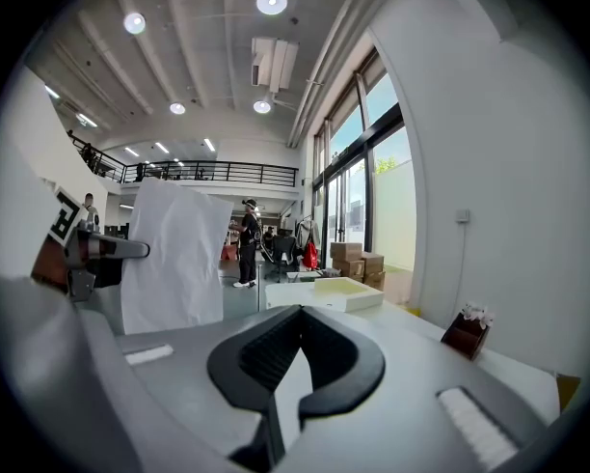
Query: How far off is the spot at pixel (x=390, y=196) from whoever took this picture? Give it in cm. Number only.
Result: 157.2
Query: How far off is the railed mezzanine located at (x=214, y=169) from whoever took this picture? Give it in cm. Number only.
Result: 484.9
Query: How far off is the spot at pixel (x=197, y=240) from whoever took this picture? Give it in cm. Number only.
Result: 27.5
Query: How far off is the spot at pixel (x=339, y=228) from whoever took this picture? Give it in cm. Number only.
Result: 270.4
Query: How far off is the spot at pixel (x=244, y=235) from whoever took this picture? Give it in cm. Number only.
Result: 266.3
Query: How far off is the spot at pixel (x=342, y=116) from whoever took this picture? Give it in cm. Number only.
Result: 278.4
